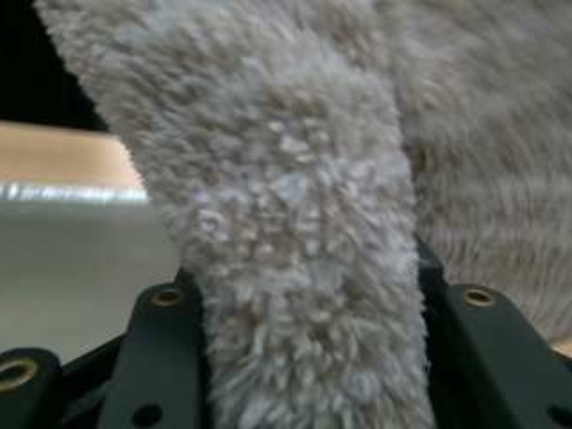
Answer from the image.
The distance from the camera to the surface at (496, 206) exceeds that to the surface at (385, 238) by 5 cm.
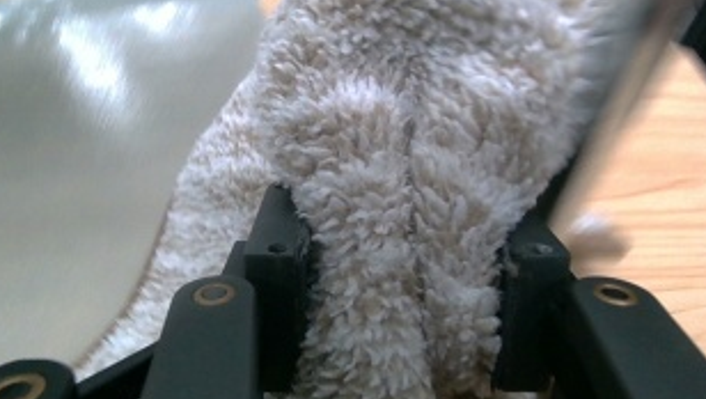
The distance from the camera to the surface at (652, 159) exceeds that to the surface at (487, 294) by 13 cm.
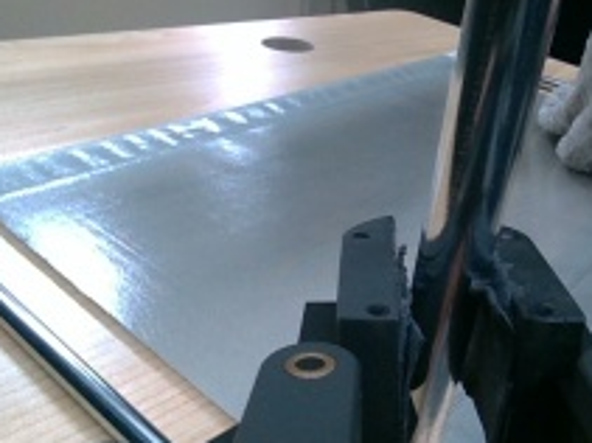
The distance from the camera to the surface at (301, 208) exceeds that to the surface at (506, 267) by 23 cm.
